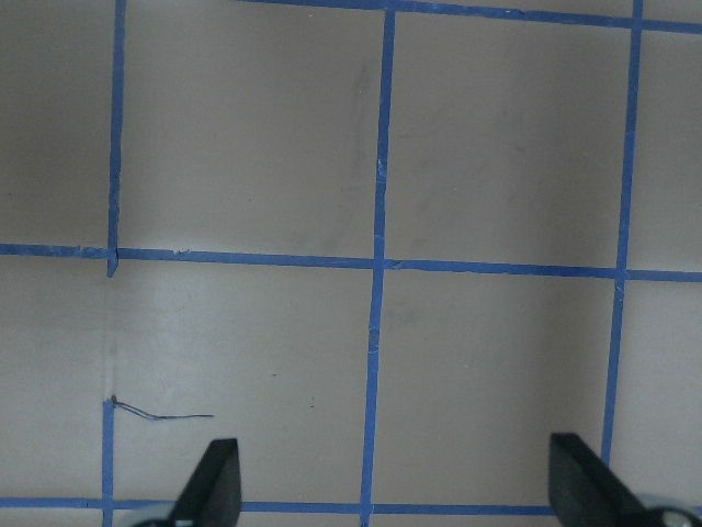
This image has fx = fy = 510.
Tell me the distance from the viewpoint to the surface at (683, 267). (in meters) roughly 0.503 meters
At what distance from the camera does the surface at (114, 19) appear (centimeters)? roughly 45.7 centimeters
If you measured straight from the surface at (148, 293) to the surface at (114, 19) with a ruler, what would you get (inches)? roughly 9.8 inches
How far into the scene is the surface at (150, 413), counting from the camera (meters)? roughly 0.481 meters
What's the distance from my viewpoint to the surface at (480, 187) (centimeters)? roughly 48.6 centimeters
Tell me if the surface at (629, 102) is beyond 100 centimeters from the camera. no
